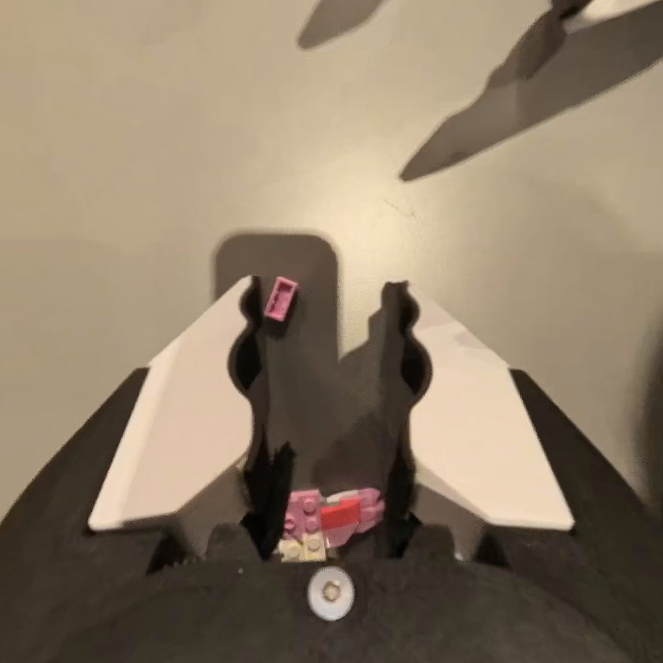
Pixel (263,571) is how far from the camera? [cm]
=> 5.3 cm.
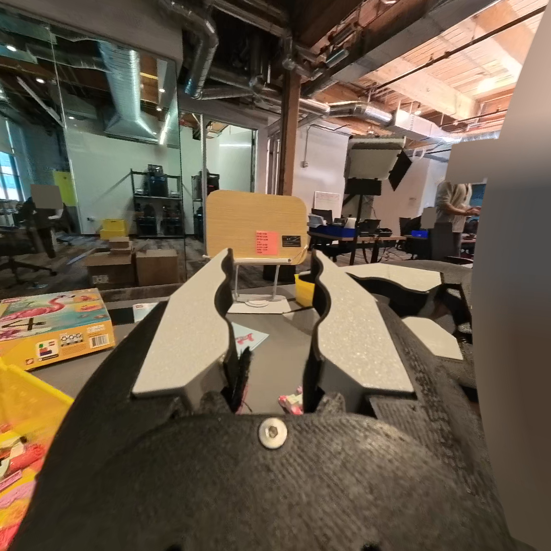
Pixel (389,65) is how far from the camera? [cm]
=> 356.3 cm.
